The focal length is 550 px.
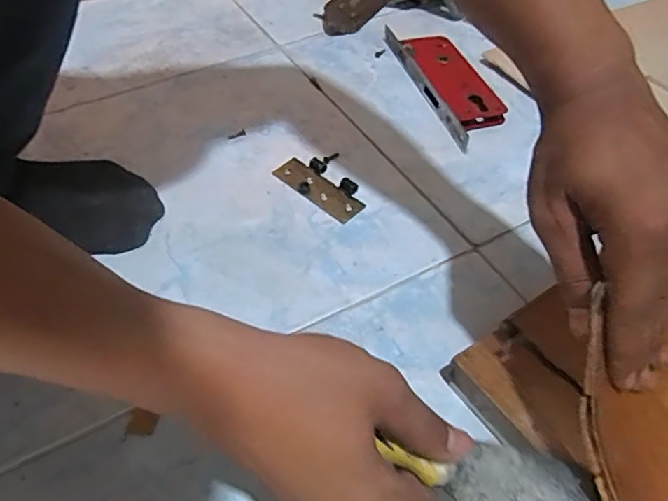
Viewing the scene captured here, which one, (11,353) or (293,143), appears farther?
(293,143)

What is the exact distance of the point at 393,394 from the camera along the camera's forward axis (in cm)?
25.2

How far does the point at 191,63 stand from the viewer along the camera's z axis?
68.0cm

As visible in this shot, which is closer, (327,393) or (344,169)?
(327,393)

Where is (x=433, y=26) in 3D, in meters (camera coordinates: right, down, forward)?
(0.132, -0.300, 0.738)

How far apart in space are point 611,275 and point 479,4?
164 mm

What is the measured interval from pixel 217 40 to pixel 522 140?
40.5 centimetres

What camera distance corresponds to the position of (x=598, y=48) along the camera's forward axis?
0.288m

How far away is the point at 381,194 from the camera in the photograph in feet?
1.690

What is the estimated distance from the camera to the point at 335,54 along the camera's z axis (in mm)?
693

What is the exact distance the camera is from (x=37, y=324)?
0.698 ft

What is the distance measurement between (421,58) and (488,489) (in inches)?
19.13

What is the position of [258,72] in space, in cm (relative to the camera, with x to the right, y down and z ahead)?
(-9.0, -21.2, 65.7)

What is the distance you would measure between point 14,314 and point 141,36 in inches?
24.49

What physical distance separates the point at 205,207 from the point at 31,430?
23.2 cm

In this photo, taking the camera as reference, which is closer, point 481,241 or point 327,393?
point 327,393

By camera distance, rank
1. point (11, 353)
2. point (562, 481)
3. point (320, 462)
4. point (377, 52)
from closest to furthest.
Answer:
point (11, 353)
point (320, 462)
point (562, 481)
point (377, 52)

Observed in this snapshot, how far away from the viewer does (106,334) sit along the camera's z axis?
0.217 metres

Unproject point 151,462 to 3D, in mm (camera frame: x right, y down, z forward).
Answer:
(-117, 136, 354)

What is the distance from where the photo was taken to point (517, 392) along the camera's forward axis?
0.354 meters

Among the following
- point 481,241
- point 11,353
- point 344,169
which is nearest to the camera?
point 11,353

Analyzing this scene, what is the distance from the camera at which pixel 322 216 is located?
0.499 metres

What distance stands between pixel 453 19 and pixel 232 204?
1.389 ft
